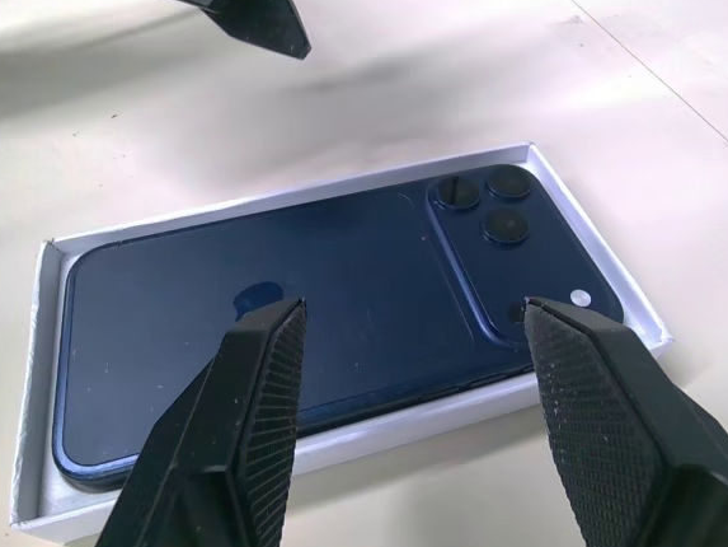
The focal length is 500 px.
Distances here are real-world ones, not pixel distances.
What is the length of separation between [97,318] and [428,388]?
0.103m

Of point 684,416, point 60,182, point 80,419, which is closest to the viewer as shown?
point 684,416

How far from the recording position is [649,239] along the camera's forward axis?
0.204 meters

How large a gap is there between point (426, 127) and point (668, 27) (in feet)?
0.628

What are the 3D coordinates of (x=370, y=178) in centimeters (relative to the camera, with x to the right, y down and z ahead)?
(0.2, -3.7, 19.4)

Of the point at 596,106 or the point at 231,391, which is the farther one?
the point at 596,106

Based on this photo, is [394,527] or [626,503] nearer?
[626,503]

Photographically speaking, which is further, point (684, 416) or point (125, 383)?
point (125, 383)

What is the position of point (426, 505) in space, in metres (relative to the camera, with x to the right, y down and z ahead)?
(0.017, 0.065, 0.139)

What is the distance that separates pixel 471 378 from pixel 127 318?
10.7cm

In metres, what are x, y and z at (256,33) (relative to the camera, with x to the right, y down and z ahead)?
(-0.036, -0.080, 0.167)

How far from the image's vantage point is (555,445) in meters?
0.087

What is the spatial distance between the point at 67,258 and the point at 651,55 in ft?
1.056

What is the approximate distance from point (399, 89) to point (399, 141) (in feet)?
0.143

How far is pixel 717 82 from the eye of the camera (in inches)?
10.86

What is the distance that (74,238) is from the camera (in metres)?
0.173

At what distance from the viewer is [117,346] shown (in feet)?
0.488

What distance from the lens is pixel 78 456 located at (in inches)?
5.09

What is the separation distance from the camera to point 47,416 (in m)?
0.141

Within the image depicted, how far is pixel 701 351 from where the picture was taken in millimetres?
172

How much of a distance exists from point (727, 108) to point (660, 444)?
279 millimetres

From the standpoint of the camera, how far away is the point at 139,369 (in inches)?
5.70

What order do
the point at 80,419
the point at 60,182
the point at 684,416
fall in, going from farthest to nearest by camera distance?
the point at 60,182 → the point at 80,419 → the point at 684,416
